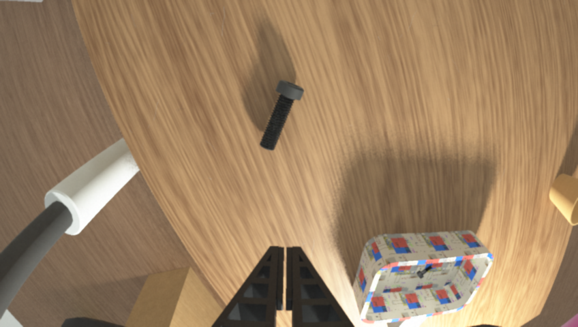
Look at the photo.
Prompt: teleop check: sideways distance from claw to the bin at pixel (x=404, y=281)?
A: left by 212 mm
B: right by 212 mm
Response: B

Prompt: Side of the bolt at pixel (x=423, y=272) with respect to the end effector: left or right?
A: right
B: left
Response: A

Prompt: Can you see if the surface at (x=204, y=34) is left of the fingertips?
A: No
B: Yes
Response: B

